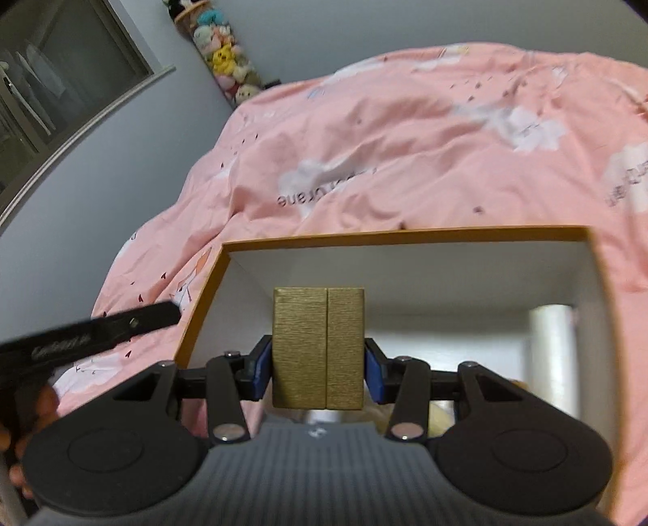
Input: Please report the distance between the lens and pixel (x=403, y=18).
Output: Estimated at 124.3 cm.
Input: Could you check if pixel (x=374, y=312) is closer to the camera than 39 cm? (yes/no)
Output: Yes
Input: Need depth of pixel (x=485, y=72) from the camera.
Output: 48.5 cm or so.
Input: Has pixel (x=553, y=141) got more than 20 cm of space between it and the camera? (yes/no)
Output: Yes
Input: I wonder if pixel (x=352, y=28) is further away from the camera than pixel (x=65, y=306). (yes/no)
Output: Yes
Input: I'd like the distance from the camera to pixel (x=156, y=108).
Output: 138.7 cm or so.
